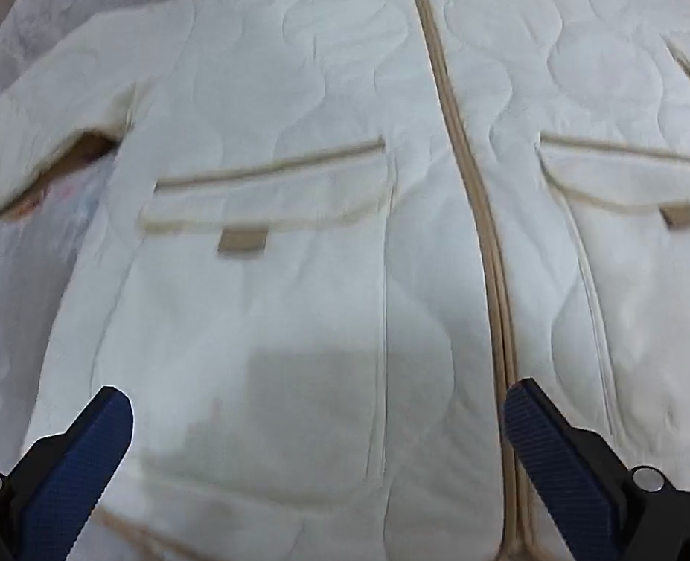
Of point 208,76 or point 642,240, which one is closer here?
point 642,240

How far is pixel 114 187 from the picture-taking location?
11.55 inches

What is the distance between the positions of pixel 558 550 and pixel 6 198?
0.47m

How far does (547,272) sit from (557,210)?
0.148ft

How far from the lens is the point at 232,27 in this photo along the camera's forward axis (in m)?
0.36

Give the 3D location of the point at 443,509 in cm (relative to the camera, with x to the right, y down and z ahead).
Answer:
(4.4, 10.0, 18.2)

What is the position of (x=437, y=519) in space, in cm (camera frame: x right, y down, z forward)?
(4.1, 10.4, 18.0)

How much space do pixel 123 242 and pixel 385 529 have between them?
8.72 inches

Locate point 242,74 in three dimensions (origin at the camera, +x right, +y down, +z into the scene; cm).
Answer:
(-8.0, -16.2, 33.3)

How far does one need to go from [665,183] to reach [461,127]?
0.15m

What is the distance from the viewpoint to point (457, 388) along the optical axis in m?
0.21

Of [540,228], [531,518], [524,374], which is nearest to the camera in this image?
[531,518]

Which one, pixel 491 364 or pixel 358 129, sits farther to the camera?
pixel 358 129

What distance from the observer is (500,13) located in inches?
13.01

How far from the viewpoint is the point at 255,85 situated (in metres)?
0.33

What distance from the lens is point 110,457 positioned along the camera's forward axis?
0.09 meters

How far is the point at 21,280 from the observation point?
11.72 inches

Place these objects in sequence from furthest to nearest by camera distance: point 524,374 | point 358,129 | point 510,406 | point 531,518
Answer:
1. point 358,129
2. point 524,374
3. point 531,518
4. point 510,406

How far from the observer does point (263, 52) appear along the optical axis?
0.34 metres

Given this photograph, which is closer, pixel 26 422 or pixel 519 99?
pixel 26 422

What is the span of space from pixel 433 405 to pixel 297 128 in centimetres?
20.4

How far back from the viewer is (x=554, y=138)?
280 mm
